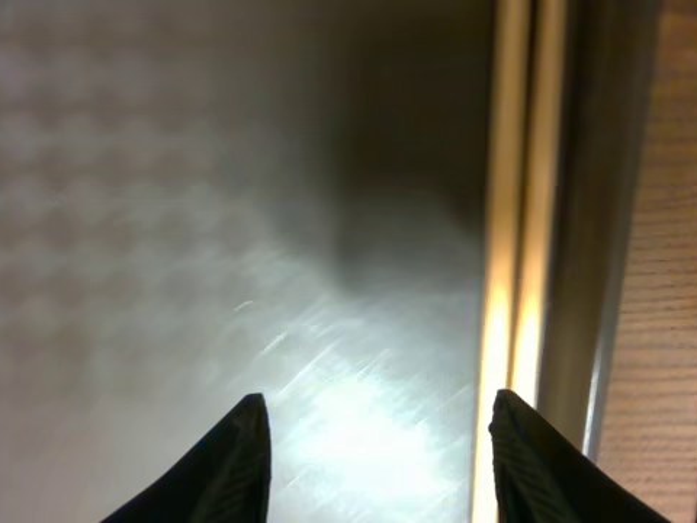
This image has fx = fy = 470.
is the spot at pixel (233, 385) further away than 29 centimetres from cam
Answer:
No.
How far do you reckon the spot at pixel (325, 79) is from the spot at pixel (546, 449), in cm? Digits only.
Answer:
10.5
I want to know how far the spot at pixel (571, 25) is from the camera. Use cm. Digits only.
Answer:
11.8
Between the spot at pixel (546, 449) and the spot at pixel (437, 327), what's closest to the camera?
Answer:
spot at pixel (546, 449)
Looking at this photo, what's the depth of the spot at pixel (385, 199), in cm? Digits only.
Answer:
13.4
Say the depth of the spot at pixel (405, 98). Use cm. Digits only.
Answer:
12.7
